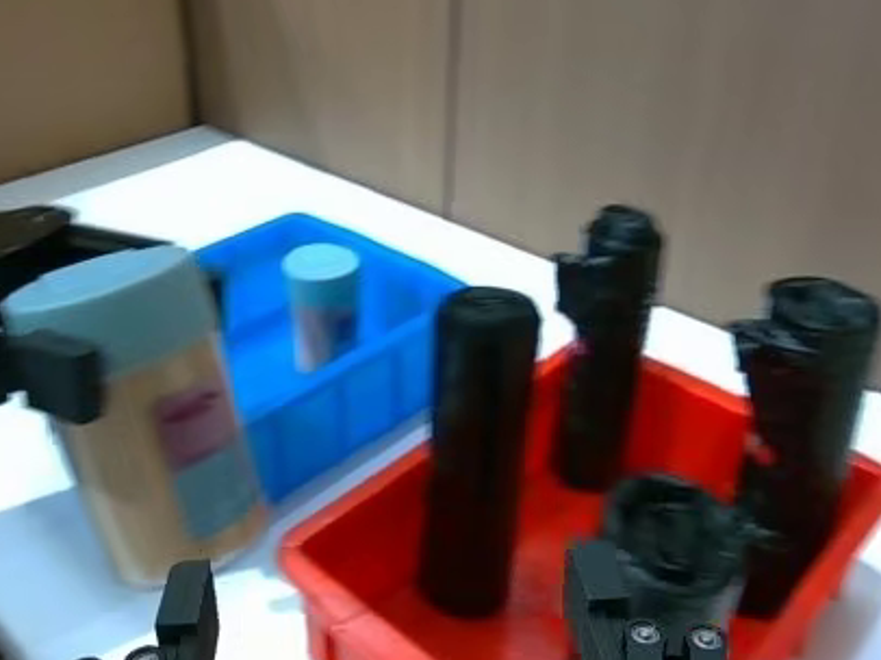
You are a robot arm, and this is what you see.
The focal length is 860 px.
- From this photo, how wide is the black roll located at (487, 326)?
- Approximately 3.7 centimeters.
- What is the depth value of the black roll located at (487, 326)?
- Approximately 33.2 centimeters.
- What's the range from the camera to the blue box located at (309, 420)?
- Approximately 46.6 centimeters.
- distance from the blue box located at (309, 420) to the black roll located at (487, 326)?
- Approximately 16.5 centimeters.
